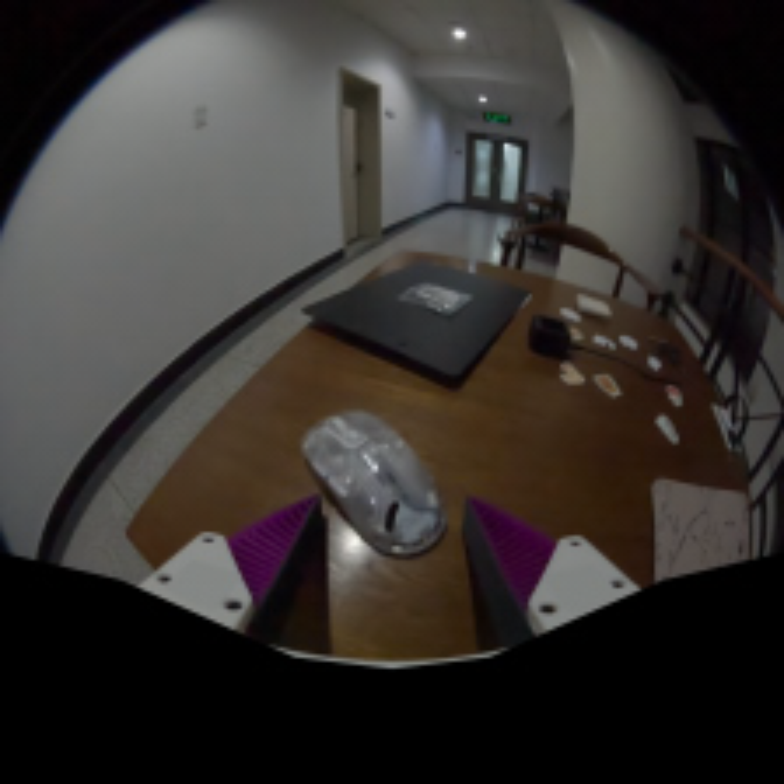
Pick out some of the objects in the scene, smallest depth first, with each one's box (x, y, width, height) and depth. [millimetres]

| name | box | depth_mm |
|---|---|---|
| transparent computer mouse | [301, 410, 143, 146] | 193 |
| small paper sticker | [595, 374, 28, 25] | 309 |
| small paper sticker | [560, 364, 24, 21] | 322 |
| black power adapter | [528, 315, 42, 45] | 337 |
| black laptop | [304, 262, 228, 123] | 382 |
| wooden chair | [500, 224, 165, 88] | 997 |
| glass double door | [466, 133, 62, 81] | 5212 |

